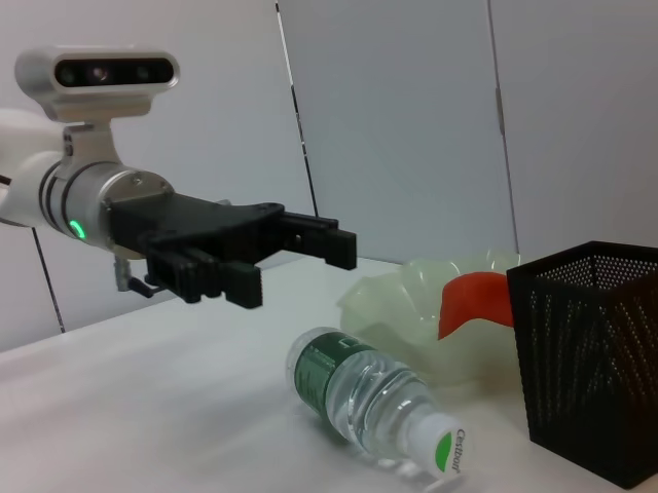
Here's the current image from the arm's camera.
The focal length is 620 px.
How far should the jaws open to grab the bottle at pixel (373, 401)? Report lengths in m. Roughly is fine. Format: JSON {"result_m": 0.06}
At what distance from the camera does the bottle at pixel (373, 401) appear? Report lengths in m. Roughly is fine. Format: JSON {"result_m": 0.37}
